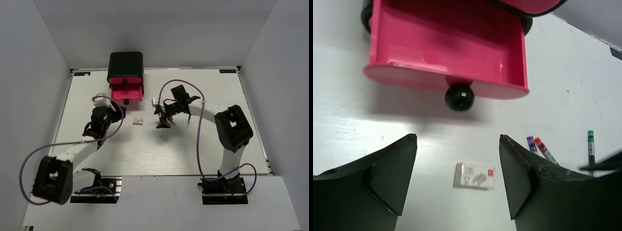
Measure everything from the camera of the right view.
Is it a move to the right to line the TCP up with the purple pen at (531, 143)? Yes
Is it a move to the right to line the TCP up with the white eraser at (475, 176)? Yes
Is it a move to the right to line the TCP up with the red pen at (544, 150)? Yes
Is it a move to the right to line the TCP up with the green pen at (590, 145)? Yes
